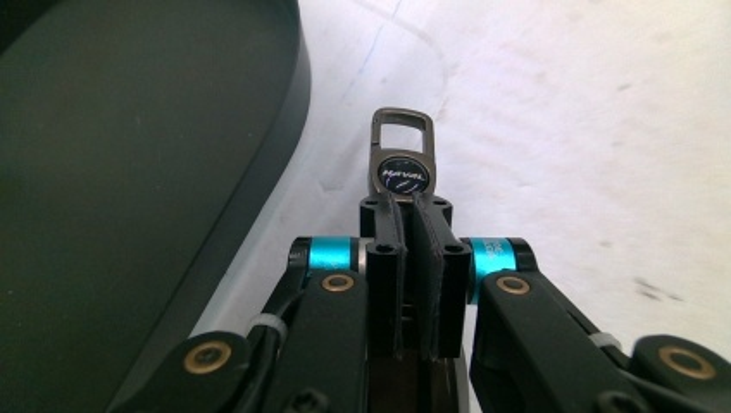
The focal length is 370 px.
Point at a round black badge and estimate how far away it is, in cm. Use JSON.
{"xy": [402, 164], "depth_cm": 11.7}
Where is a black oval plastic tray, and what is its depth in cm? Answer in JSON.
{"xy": [130, 172], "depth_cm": 14.4}
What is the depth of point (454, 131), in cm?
15.2
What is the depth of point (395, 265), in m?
0.080
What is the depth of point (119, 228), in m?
0.139
